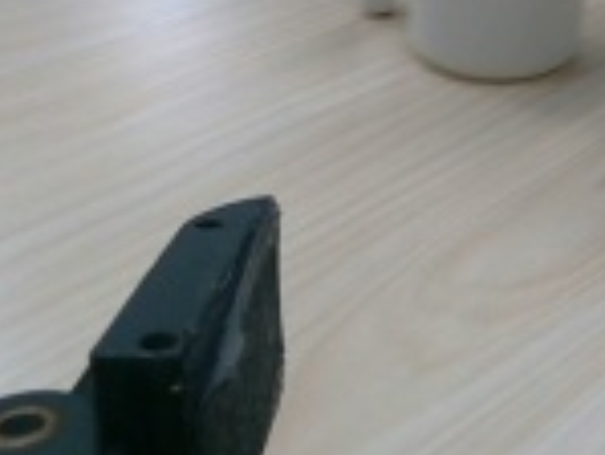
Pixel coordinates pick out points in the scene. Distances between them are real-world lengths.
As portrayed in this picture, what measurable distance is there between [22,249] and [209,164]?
6.6cm

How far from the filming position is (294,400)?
21.0cm

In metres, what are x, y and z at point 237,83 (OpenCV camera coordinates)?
(-0.024, -0.056, 0.350)

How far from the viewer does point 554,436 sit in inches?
7.61

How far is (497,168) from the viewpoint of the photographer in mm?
287

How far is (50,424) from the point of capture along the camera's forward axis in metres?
0.07

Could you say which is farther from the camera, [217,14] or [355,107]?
[217,14]

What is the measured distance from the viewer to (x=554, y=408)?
0.20 meters

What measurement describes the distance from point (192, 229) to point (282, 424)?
11.8cm

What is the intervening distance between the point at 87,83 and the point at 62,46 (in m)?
0.04

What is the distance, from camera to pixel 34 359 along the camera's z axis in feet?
0.75

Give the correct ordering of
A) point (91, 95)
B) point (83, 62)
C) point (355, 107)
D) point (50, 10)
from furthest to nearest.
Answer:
point (50, 10)
point (83, 62)
point (91, 95)
point (355, 107)

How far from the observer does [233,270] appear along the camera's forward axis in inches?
3.43

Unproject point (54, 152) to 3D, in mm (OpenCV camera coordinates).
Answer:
(-83, -26, 315)

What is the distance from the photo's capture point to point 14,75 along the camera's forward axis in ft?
1.21

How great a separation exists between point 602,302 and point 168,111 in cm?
17.8

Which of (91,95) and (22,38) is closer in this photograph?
(91,95)

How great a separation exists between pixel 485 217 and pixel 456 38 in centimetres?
9.5

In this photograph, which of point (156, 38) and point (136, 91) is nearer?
point (136, 91)

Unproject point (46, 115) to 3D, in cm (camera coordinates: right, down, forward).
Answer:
(-9.2, -4.1, 33.8)

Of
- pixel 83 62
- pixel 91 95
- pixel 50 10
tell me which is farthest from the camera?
pixel 50 10

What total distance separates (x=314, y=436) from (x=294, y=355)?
0.088 feet

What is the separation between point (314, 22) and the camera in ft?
1.30
